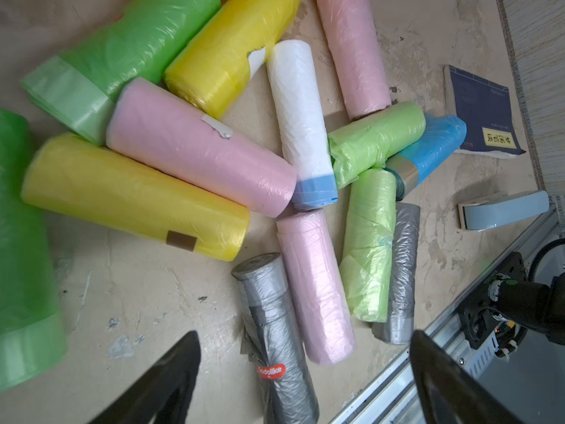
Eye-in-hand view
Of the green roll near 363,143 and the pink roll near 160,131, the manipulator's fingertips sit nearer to the pink roll.
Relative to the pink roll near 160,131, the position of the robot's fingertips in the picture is lower.
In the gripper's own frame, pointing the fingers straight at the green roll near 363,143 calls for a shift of 5.6 centimetres right and 3.4 centimetres up.
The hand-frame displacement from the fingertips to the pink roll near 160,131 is 9.6 centimetres left, 5.8 centimetres up and 9.8 centimetres forward.
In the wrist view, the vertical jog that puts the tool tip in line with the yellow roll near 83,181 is 3.7 centimetres up.
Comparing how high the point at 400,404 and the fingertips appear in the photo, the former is lower.
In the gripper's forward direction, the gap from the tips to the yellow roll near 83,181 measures 6.7 centimetres.
